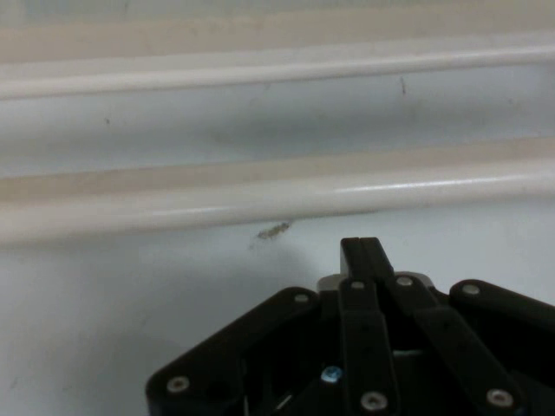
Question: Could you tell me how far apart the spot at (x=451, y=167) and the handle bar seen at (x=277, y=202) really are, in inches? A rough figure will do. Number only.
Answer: 2

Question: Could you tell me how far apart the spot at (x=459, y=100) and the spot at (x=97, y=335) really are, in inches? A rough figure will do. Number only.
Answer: 9

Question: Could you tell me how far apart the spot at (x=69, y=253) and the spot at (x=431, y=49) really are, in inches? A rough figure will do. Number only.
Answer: 8

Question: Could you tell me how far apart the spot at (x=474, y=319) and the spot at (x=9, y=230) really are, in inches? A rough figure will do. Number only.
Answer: 5

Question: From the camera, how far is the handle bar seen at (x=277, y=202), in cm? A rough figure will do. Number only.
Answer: 14

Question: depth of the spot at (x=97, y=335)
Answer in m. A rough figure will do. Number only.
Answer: 0.25

